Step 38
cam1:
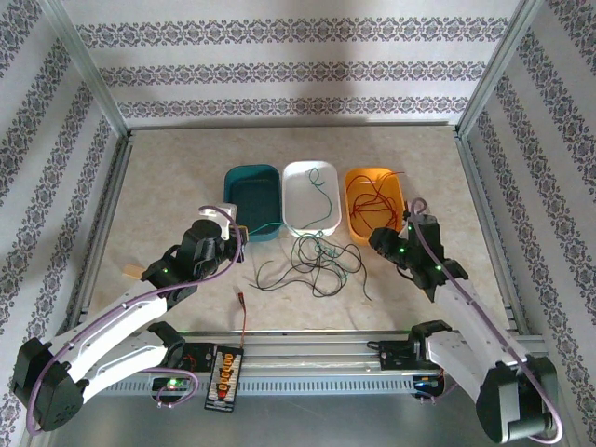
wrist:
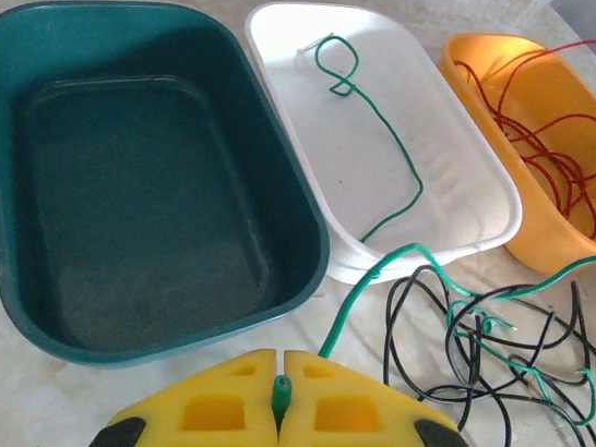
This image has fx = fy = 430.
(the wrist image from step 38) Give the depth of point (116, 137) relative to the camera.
About 30.5 cm
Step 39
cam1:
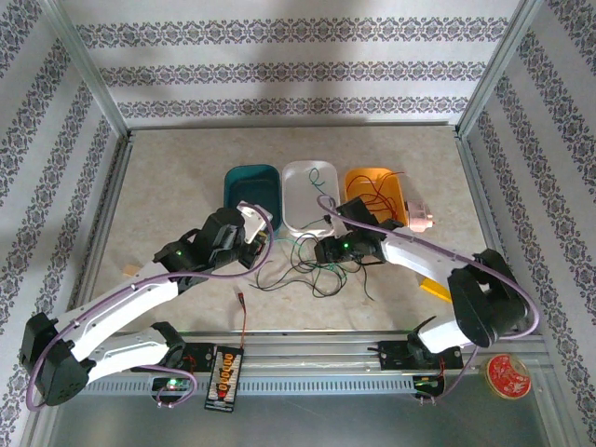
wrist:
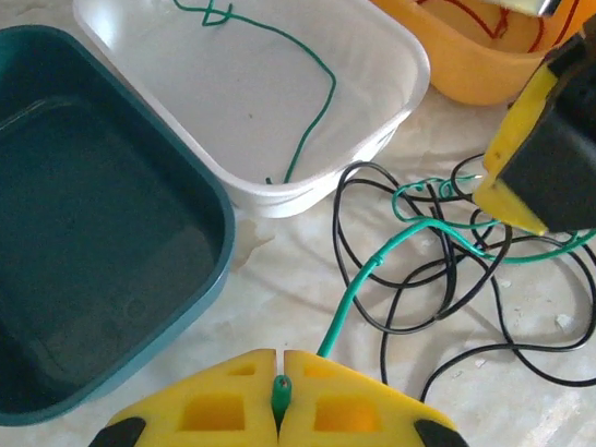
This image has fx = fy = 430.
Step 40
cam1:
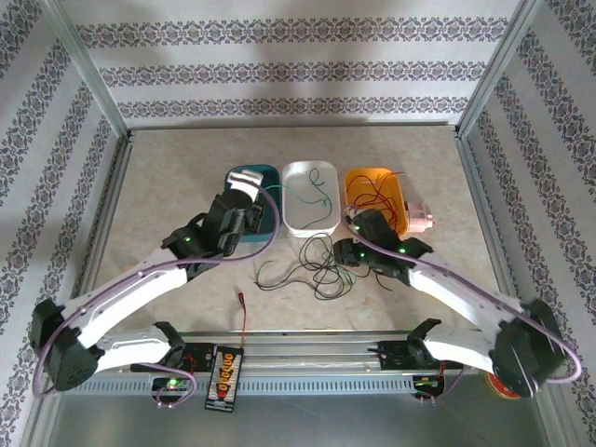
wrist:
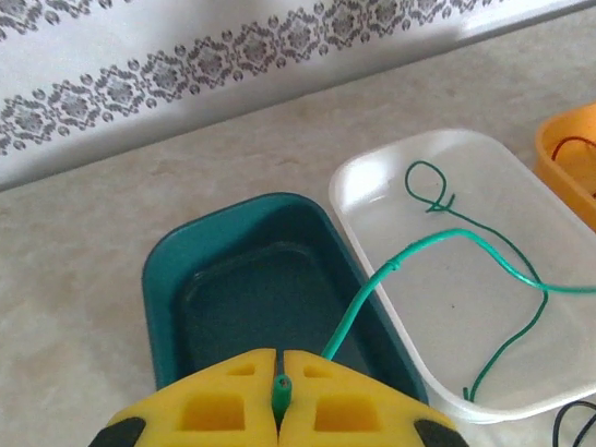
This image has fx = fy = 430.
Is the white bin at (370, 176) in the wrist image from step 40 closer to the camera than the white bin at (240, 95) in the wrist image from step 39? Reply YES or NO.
NO
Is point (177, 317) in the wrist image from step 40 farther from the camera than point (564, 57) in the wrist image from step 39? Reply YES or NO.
YES
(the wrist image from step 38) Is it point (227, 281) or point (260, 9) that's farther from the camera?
Point (260, 9)
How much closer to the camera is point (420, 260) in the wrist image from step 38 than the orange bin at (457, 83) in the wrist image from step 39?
5.3 cm
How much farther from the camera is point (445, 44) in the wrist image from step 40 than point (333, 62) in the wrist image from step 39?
27.6 cm
